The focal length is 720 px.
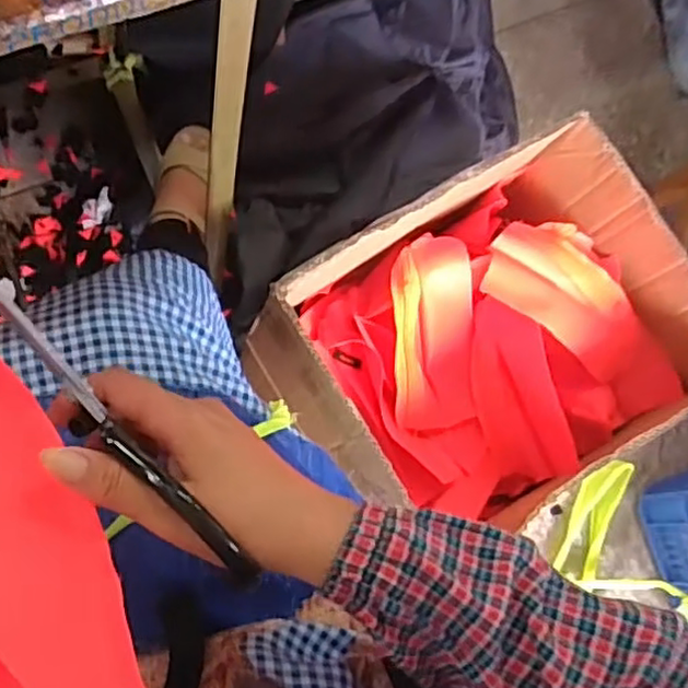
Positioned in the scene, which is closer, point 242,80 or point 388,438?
point 242,80

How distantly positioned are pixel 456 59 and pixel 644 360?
0.651 metres

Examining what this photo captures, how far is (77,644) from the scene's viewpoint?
0.276 metres

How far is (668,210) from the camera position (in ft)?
4.125

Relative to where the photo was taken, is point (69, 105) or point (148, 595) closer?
point (148, 595)

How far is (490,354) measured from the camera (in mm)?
822

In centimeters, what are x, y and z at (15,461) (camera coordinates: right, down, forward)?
(-14.1, 5.0, 28.5)

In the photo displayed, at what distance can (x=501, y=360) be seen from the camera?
0.811 m

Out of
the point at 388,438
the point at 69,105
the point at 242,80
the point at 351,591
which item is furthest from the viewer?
the point at 69,105

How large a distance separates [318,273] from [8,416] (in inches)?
17.02

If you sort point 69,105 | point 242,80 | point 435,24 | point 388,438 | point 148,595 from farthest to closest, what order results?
1. point 435,24
2. point 69,105
3. point 388,438
4. point 242,80
5. point 148,595

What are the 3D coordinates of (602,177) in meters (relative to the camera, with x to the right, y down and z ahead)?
(0.255, -0.162, 0.821)

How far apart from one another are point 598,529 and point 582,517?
28 mm

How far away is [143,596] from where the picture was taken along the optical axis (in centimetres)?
43.2

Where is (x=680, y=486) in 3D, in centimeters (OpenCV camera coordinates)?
(48.4, 21.9, 113.0)

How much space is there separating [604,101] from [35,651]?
4.603 ft

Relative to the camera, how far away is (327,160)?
46.64 inches

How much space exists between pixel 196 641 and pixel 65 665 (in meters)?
0.142

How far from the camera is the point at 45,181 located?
3.573ft

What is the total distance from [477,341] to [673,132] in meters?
0.817

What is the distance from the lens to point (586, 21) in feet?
4.810

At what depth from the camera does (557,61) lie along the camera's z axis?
4.697ft
